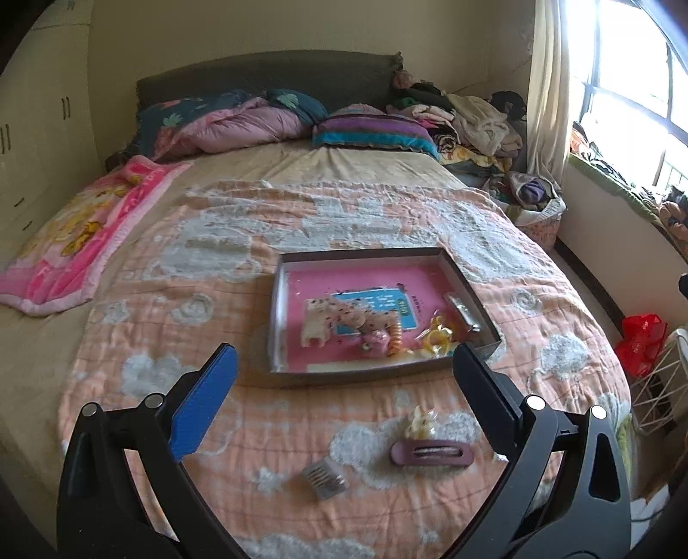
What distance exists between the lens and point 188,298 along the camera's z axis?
1.268ft

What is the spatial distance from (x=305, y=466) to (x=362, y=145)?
1221 millimetres

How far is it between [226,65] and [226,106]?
2.982ft

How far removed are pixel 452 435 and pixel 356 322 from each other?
0.187 metres

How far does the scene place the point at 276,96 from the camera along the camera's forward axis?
109.5cm

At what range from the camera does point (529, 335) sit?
358 mm

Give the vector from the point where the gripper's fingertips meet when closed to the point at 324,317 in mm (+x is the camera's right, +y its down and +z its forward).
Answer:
(-23, 20, 201)

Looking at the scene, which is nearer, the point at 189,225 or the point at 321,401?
the point at 321,401

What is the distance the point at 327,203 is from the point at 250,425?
545mm

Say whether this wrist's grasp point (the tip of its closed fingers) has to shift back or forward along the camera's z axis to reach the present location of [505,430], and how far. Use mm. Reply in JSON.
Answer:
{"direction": "back", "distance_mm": 70}

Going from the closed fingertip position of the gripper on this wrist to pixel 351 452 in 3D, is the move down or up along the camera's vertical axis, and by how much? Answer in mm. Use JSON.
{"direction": "down", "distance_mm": 159}

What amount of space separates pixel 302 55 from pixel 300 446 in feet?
7.529

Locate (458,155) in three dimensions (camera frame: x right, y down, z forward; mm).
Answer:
(755, -779, 1495)

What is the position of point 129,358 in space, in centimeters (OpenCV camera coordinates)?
(-32.2, 12.8, 28.7)

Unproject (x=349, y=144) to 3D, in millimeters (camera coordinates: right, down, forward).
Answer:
(28, -601, 1127)

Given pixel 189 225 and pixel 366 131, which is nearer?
pixel 189 225

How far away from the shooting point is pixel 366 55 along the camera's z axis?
5.176 ft

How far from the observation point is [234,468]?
0.691 ft

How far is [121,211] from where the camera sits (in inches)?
23.67

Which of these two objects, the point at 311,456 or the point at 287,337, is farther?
the point at 287,337

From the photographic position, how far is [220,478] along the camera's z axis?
199 millimetres

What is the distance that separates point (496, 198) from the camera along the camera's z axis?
138.3 centimetres

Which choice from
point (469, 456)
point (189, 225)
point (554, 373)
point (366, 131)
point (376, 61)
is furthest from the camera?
point (376, 61)

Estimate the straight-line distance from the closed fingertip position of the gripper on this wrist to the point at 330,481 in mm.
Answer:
184

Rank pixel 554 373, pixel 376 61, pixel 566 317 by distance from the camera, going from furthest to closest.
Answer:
pixel 376 61 > pixel 566 317 > pixel 554 373

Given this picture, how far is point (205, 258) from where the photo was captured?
473mm

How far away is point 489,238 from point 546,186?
4.026 ft
